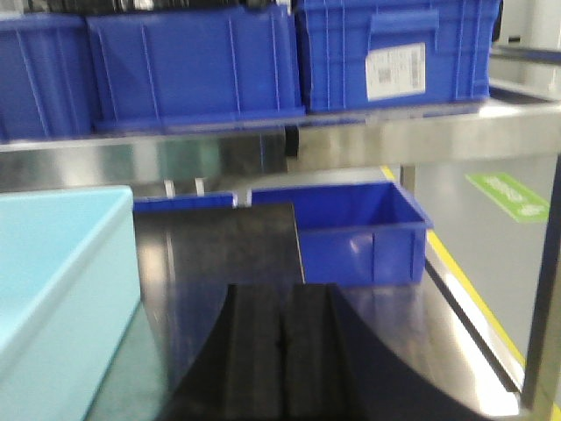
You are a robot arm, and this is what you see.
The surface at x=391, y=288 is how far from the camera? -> Seen from the camera, the surface at x=391, y=288 lies at a depth of 1115 mm.
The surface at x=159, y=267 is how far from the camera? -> Seen from the camera, the surface at x=159, y=267 lies at a depth of 464 mm.
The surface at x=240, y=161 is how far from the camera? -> Seen from the camera, the surface at x=240, y=161 lies at a depth of 567 mm.
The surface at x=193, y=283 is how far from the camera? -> Seen from the camera, the surface at x=193, y=283 lies at a depth of 428 mm.
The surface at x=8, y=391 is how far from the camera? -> Seen from the camera, the surface at x=8, y=391 lies at a depth of 206 mm.
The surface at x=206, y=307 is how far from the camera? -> Seen from the camera, the surface at x=206, y=307 lies at a depth of 389 mm.
